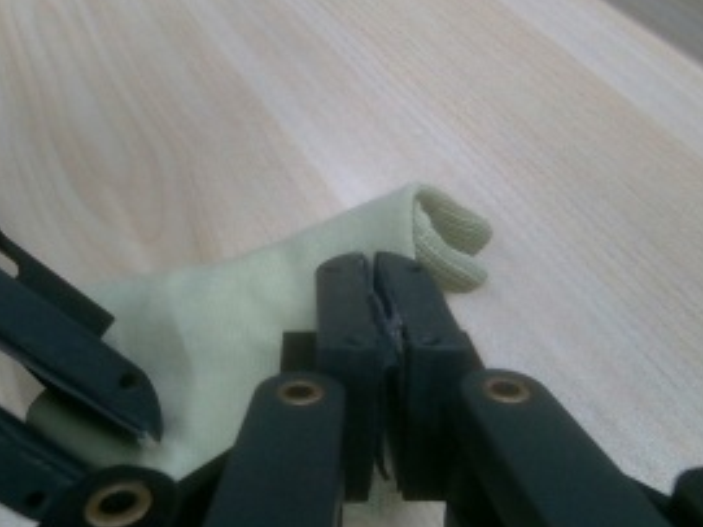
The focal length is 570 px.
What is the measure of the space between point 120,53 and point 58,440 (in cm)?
14.3

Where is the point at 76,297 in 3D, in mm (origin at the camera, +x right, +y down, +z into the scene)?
(-50, 6, 99)

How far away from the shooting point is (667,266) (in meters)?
0.14

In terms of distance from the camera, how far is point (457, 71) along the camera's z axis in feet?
0.55

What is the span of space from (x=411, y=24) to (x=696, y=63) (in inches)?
3.19

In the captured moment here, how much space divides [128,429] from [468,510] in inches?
2.26

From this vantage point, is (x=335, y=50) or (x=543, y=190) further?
(x=335, y=50)

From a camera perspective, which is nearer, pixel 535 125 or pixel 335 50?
pixel 535 125

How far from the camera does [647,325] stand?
12.9cm

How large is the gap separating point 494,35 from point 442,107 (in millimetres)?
32

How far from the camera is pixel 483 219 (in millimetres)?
135

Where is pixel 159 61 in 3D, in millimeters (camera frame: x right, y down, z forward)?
(-64, -68, 183)

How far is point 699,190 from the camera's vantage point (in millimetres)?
143

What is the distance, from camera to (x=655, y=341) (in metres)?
0.13

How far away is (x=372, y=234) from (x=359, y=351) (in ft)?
0.11

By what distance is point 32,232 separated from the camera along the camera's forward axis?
157mm

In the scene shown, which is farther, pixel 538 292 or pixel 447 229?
pixel 538 292

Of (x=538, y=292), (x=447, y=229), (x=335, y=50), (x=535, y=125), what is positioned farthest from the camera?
(x=335, y=50)

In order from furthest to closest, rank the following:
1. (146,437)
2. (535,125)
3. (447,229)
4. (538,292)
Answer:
(535,125), (538,292), (447,229), (146,437)

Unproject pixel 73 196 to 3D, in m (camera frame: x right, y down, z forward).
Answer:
(-0.082, -0.020, 0.161)

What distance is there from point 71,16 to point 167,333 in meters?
0.16

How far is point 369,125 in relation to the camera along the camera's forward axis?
162mm

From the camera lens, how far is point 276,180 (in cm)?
15.7
